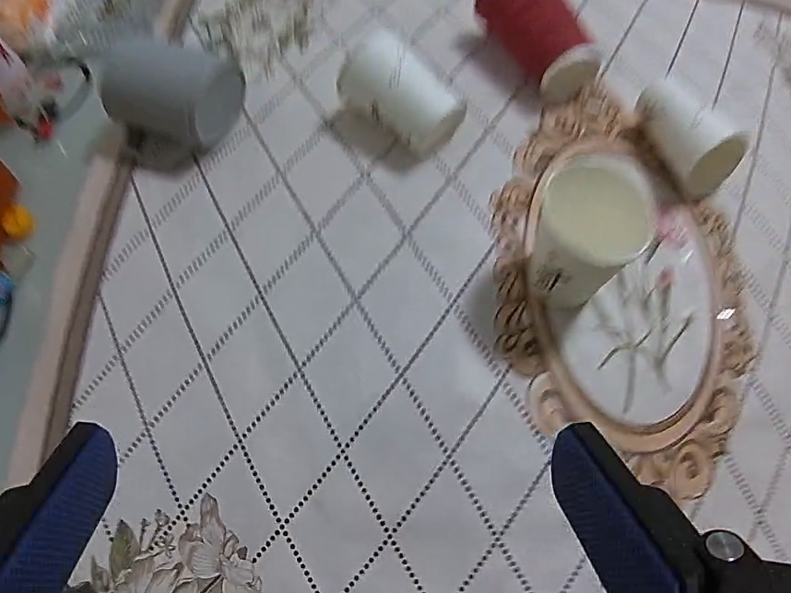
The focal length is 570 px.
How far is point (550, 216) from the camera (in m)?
0.32
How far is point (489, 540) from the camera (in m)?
0.31
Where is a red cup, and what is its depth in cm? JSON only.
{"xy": [523, 8], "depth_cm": 43.4}
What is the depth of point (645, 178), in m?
0.42
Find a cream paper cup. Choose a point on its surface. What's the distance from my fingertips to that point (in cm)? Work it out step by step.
Where the fingertips would meet: pixel (329, 412), depth ≈ 13.1 cm
Cream paper cup: pixel (384, 79), depth ≈ 41.5 cm
Ahead = object depth − fingertip depth = 41.5 − 13.1 = 28.4 cm
Right of the fingertips ≈ 4.2 cm
Down from the fingertips ≈ -17.6 cm
Distance = √(ahead² + right² + down²) = √(28.4² + 4.2² + (-17.6)²) = 33.7 cm
